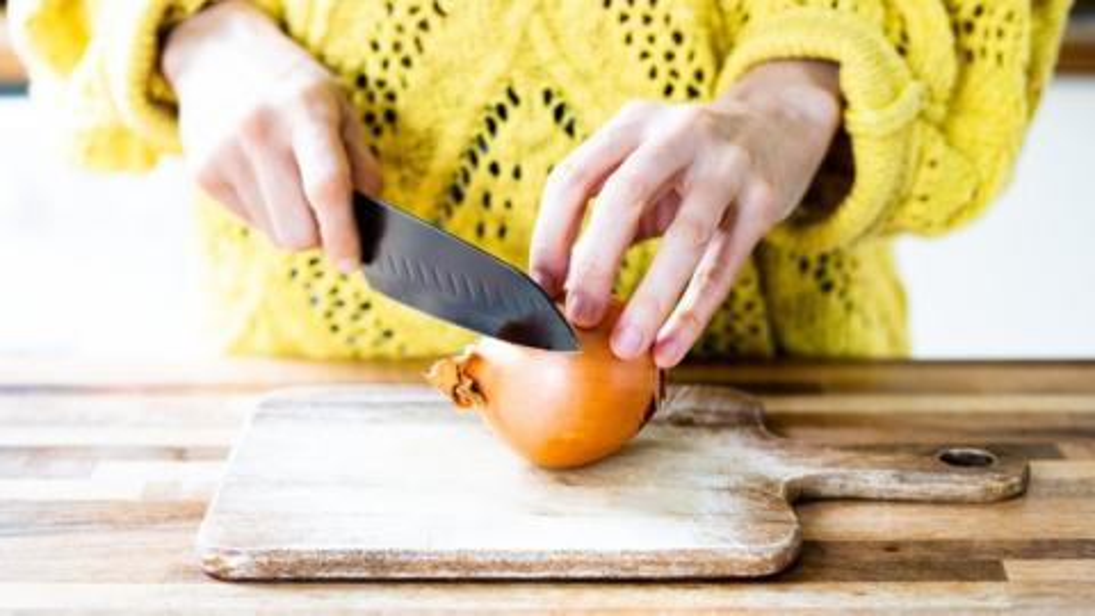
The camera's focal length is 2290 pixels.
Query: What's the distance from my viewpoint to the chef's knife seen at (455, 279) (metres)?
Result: It's roughly 1.023 metres from the lens.
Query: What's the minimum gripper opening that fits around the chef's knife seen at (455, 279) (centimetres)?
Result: About 3.5 centimetres across.
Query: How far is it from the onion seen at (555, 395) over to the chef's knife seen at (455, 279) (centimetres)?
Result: The distance is about 6.9 centimetres.
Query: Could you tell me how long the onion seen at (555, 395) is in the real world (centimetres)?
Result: Roughly 10.4 centimetres.
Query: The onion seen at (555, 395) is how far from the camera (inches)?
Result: Its depth is about 40.2 inches.
